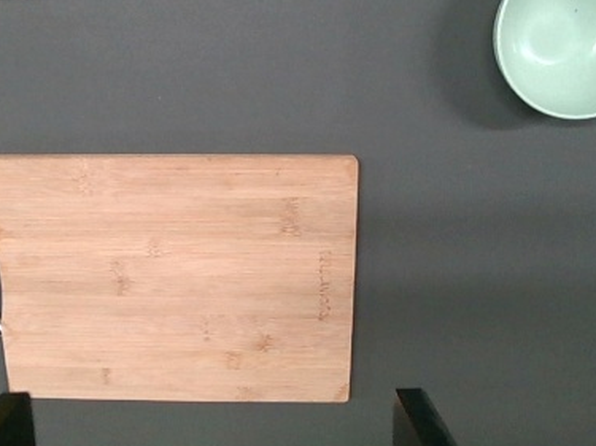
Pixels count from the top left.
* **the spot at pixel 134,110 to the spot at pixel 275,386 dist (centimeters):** 29.0
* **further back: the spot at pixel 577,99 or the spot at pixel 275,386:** spot at pixel 275,386
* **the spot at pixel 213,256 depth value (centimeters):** 55.3
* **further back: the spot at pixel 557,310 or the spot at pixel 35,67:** spot at pixel 557,310
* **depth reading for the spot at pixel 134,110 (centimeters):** 52.5
